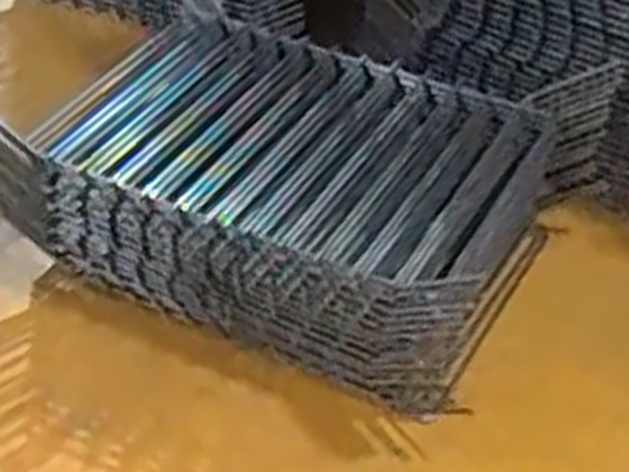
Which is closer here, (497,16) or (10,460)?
(10,460)

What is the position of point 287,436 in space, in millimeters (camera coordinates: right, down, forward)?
(-14, 104, 606)

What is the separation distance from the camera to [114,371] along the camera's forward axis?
63.4cm

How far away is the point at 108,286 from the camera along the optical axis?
673 millimetres

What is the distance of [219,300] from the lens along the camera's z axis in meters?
0.635

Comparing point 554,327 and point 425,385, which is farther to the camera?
point 554,327

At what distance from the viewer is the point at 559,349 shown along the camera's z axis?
0.678m

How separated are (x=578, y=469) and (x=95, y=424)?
247 millimetres

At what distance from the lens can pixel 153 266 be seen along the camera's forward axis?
64.5 cm

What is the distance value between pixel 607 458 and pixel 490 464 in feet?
0.202

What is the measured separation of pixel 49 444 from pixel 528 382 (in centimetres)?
25.9

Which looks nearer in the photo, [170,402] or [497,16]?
[170,402]

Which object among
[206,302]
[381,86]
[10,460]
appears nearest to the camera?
[10,460]

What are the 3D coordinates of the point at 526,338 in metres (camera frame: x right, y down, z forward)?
(0.120, 0.059, 0.681)

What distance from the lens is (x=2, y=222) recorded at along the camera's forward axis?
0.695 meters

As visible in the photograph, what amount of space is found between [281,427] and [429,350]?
0.302 ft

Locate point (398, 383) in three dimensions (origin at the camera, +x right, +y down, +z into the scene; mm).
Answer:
(41, 74, 593)

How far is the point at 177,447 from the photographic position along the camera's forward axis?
1.947 feet

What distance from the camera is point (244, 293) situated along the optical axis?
62.1cm

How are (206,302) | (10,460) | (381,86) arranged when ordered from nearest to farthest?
(10,460) → (206,302) → (381,86)

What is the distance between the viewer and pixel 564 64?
2.464 feet

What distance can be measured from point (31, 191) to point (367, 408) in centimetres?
22.1

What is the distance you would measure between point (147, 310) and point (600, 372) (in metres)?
0.255
